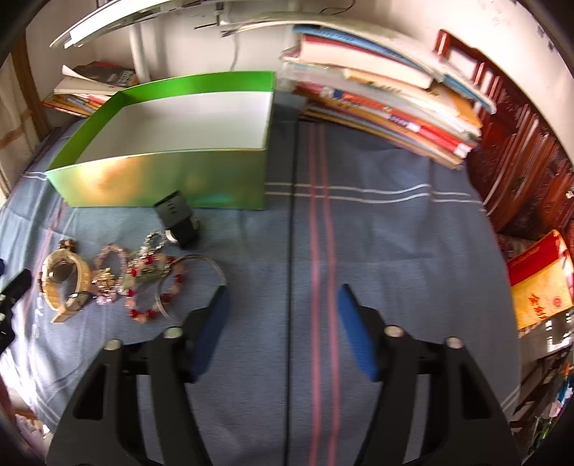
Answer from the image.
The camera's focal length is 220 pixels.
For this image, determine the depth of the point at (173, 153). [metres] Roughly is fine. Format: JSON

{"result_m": 0.15}

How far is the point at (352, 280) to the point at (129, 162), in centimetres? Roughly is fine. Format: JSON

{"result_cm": 22}

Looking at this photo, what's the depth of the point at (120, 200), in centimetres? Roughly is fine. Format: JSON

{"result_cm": 19}

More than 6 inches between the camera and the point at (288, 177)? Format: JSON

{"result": true}

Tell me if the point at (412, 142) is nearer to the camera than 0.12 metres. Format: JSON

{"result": false}

